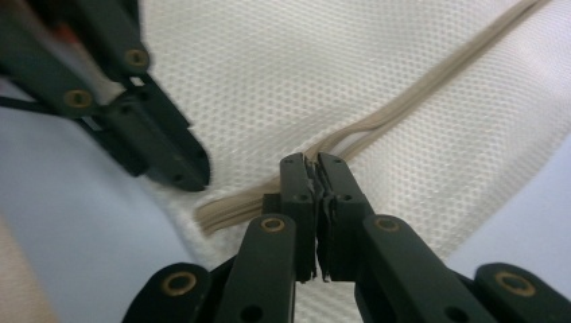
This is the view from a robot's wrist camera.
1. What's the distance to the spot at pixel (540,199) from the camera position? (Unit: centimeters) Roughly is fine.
roughly 16 centimeters
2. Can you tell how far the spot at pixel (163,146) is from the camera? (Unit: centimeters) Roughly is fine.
roughly 9 centimeters
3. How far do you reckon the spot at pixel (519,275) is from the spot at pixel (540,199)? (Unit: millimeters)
roughly 145 millimeters
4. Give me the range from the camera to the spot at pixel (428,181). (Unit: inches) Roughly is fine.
roughly 5 inches
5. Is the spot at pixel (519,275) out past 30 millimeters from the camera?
yes
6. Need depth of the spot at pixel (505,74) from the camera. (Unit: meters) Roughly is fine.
roughly 0.18 meters
